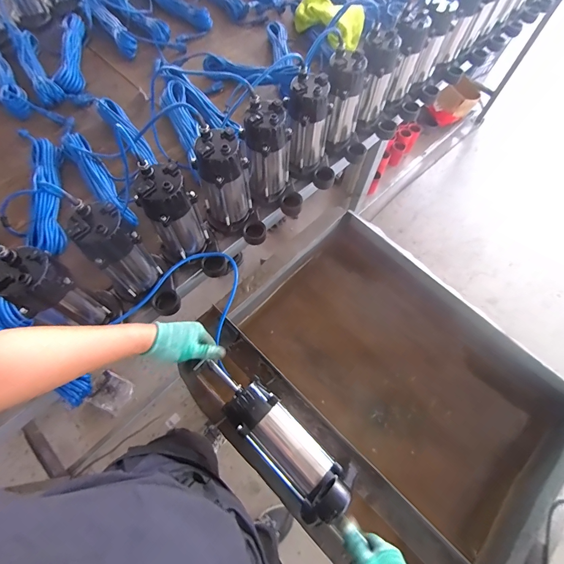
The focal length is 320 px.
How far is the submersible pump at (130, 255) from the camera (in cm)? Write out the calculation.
Opposite edges: (68, 194), (171, 315)
Real span ≈ 31.0 cm
Apparent span = √((171 - 68)² + (315 - 194)²) = 159 px
Distance from the camera = focal length × real span / apparent span = 320 × 31.0 / 159 = 62.4 cm
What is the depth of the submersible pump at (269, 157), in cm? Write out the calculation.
Opposite edges: (268, 100), (288, 217)
Real span ≈ 27.5 cm
Apparent span = √((288 - 268)² + (217 - 100)²) = 119 px
Distance from the camera = focal length × real span / apparent span = 320 × 27.5 / 119 = 73.9 cm
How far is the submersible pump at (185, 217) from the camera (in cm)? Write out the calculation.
Opposite edges: (143, 159), (206, 273)
Real span ≈ 26.7 cm
Apparent span = √((206 - 143)² + (273 - 159)²) = 130 px
Distance from the camera = focal length × real span / apparent span = 320 × 26.7 / 130 = 65.7 cm
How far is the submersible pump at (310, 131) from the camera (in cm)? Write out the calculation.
Opposite edges: (308, 72), (304, 179)
Real span ≈ 25.8 cm
Apparent span = √((308 - 304)² + (179 - 72)²) = 107 px
Distance from the camera = focal length × real span / apparent span = 320 × 25.8 / 107 = 77.2 cm
